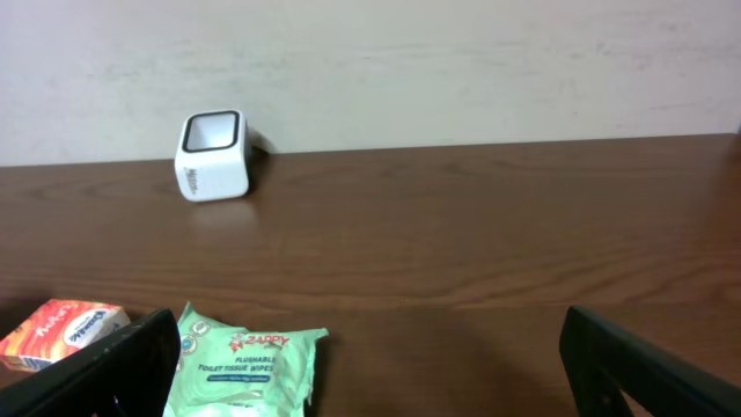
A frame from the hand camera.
[request] Suppose the wrist-camera picture is spun 180 degrees. Of the wipes pack or the scanner, which ends up closer to the image's top?
(a) the scanner
(b) the wipes pack
[reply] b
[request] If a depth cutoff kept only the closer of the scanner and the wipes pack, would the scanner be cut out?
(a) no
(b) yes
[reply] b
[request] Suppose someone pokes the scanner so it slides right in the picture; does it go toward the centre or away from the centre of the frame?
(a) toward the centre
(b) away from the centre
[reply] a
